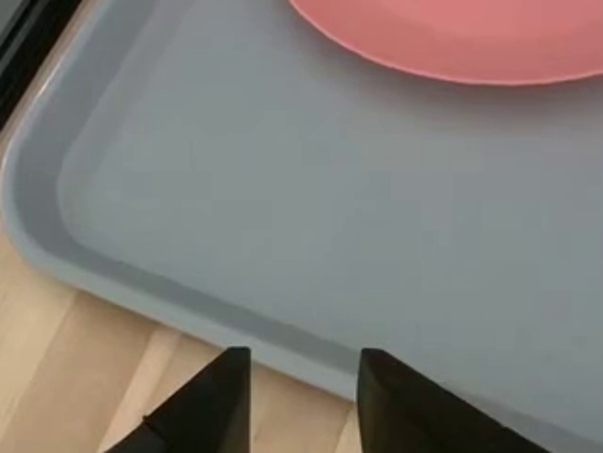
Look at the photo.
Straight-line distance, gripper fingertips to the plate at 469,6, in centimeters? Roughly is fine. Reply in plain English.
Straight-line range from the fingertips to the plate at 469,6: 27 cm.

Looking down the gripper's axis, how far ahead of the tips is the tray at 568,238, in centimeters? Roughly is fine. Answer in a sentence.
For the fingertips to be even with the tray at 568,238, the arm must advance 15 cm.

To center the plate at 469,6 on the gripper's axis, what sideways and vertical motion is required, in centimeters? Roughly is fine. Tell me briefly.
You'd move 10 cm right and 8 cm up.

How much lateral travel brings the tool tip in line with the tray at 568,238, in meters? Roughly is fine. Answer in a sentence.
The off-center distance of the tray at 568,238 from the gripper centerline is 0.13 m right.

